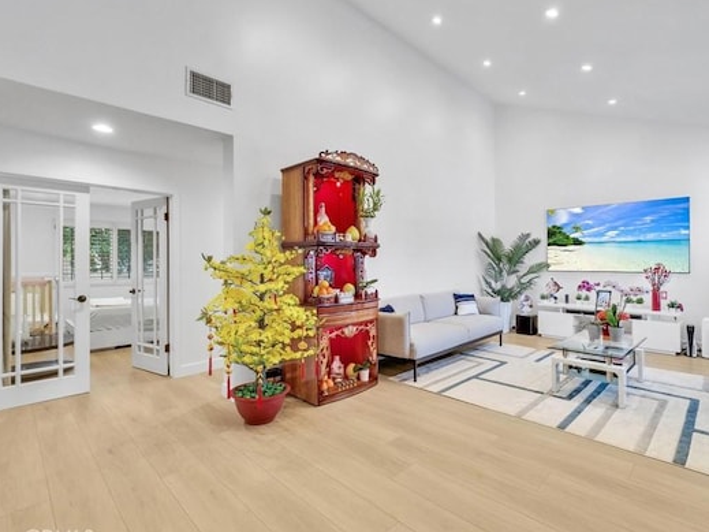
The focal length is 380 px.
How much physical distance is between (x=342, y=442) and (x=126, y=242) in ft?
24.1

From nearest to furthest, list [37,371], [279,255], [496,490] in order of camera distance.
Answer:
[496,490], [279,255], [37,371]

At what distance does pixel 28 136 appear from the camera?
12.0ft

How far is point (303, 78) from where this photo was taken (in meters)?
4.33

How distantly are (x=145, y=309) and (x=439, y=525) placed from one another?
4.34 metres

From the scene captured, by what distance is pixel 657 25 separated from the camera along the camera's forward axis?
10.9 ft

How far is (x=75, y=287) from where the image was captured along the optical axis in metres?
4.01

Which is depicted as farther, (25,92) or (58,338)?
(58,338)

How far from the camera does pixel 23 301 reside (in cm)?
378

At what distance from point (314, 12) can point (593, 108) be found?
447 centimetres

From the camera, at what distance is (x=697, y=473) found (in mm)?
2265

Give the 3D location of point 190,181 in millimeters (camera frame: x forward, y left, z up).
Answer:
(4722, 1997, 1043)

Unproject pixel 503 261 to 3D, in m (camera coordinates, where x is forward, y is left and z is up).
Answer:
(6.98, -2.82, 0.08)

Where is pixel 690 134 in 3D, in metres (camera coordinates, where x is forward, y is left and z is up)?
(5.14, -4.86, 1.89)

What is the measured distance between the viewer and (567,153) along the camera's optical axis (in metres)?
6.36

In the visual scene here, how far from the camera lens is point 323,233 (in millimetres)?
3664

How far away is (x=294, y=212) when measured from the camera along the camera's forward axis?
3.78 m

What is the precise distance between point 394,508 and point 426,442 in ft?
2.56

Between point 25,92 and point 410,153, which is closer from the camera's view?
point 25,92

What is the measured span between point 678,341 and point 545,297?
1.94 meters

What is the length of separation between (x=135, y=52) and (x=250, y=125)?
108cm

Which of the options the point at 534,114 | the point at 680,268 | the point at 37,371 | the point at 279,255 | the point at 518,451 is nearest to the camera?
the point at 518,451

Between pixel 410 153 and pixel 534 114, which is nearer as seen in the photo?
pixel 410 153
